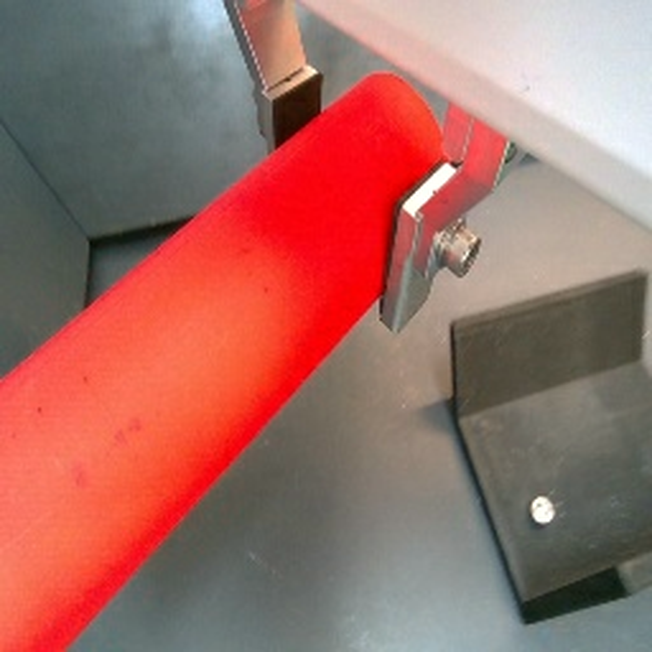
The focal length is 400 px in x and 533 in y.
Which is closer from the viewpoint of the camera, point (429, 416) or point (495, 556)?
point (495, 556)

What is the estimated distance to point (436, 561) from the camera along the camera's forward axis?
0.632 ft

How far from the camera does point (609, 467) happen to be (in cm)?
20.6

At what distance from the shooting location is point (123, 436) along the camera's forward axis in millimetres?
98

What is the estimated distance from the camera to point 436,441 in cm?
21.9

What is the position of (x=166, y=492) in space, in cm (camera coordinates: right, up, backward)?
(-4.0, -3.3, -10.5)

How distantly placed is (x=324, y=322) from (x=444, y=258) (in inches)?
1.50

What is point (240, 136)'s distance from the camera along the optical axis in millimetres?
276

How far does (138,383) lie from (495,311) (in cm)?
17.9

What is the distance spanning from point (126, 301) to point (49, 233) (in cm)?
18.3

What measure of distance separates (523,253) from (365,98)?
190 millimetres

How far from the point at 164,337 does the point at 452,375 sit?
159 mm

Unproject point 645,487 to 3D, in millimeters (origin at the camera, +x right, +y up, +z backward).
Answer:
(167, -61, -201)

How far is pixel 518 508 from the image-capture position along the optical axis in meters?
0.197

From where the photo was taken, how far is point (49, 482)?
0.304ft

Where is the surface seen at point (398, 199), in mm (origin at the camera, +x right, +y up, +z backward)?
(25, 30, -123)

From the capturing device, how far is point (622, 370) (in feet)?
0.756

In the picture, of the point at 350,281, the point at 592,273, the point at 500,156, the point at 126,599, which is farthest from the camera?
the point at 592,273

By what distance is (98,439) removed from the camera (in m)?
0.096

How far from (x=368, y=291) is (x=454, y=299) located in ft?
0.481

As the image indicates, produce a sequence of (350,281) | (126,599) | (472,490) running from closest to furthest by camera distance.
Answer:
(350,281) → (126,599) → (472,490)

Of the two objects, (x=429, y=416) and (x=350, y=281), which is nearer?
(x=350, y=281)
